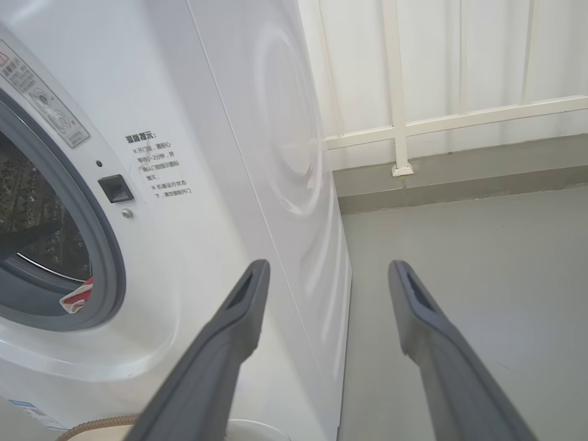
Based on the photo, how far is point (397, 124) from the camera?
3.110 ft

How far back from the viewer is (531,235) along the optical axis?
73.2 centimetres

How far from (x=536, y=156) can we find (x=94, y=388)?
1.26m

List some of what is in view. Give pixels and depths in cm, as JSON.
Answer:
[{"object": "white railing", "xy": [478, 110], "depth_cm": 90.2}]

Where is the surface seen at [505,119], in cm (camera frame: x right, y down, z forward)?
(66.8, -31.9, 88.3)

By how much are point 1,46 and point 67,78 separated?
7.0cm

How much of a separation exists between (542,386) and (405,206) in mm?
647

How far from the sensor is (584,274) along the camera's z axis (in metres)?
0.59

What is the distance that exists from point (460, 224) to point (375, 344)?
479 millimetres

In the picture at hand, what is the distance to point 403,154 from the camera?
3.267 feet

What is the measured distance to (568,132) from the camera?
93.7 cm

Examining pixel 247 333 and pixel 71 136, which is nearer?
pixel 247 333

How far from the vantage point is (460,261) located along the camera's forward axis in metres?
0.73

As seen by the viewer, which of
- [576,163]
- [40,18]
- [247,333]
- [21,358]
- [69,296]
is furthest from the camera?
[576,163]

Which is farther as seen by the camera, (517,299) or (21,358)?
(517,299)

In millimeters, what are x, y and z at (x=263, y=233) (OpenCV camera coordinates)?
(-26, 12, 277)

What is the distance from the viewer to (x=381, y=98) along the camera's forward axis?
936 millimetres

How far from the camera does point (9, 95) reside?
9.19 inches
